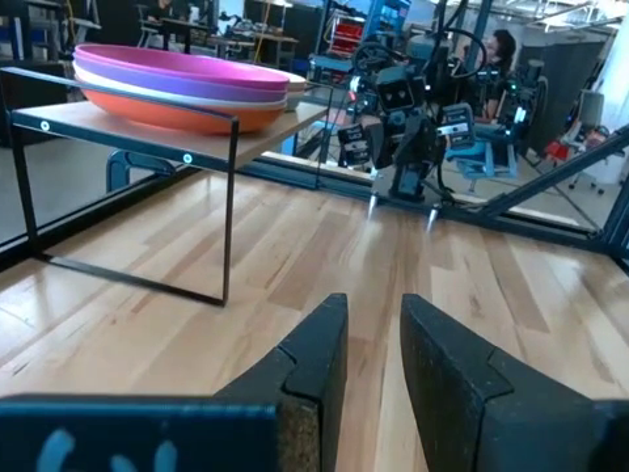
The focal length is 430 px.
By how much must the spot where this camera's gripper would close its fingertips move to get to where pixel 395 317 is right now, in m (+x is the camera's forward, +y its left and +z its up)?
(0.328, -0.067, -0.065)

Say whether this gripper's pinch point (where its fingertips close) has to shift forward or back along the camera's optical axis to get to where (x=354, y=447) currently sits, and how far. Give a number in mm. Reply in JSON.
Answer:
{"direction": "forward", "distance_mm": 179}

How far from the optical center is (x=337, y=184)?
30.91 inches

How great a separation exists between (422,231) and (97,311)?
469 millimetres

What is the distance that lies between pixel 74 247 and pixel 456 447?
1.631 feet

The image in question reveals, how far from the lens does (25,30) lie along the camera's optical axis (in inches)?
141.46

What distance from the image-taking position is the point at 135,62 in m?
0.436

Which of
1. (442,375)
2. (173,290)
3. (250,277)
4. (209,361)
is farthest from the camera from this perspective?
(250,277)

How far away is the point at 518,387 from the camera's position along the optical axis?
2.34 inches

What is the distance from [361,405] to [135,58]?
393 millimetres

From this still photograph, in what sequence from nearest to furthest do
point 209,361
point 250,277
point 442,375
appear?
1. point 442,375
2. point 209,361
3. point 250,277

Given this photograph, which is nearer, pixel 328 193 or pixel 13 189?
pixel 328 193

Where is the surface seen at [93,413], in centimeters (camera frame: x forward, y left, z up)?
(3.6, 1.8, -1.5)

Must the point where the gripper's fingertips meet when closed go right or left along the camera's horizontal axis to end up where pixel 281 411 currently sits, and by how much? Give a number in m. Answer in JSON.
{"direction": "left", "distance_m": 0.020}

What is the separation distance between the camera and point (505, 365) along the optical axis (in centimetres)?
6.6

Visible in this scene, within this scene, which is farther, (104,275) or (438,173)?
(438,173)

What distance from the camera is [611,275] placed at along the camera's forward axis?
61.6cm

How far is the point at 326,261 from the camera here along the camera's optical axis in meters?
0.530

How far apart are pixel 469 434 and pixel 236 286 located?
40.5cm

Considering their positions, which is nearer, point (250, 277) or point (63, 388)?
point (63, 388)

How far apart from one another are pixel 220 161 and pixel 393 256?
303mm

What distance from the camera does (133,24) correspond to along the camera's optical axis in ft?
12.294

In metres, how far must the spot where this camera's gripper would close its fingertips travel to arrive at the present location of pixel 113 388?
0.272

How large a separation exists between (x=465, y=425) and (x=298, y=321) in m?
0.353

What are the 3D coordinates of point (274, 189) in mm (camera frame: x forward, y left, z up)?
(748, 68, 81)

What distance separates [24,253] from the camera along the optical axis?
43.8 centimetres

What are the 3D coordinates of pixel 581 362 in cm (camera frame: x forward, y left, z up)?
(40.6, -26.8, -12.7)
